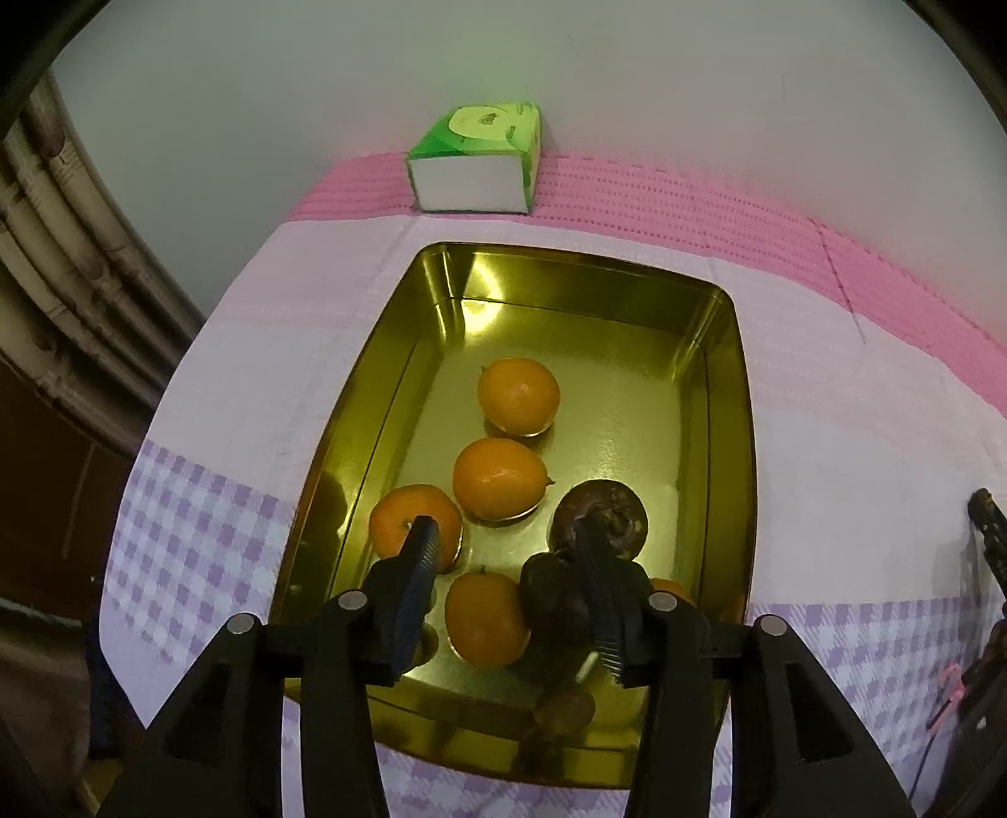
- Is the orange fruit near (519, 393) under 70 millimetres wide?
A: Yes B: No
- A
- Does the gold tin near (641, 347) appear to the left or to the right of the tissue box near (477, 160) in the frame?
A: left B: right
- B
- Hey, in this wrist-cam shot, is the tissue box near (477, 160) down or up from the orange fruit near (519, 393)?
A: down B: up
- B
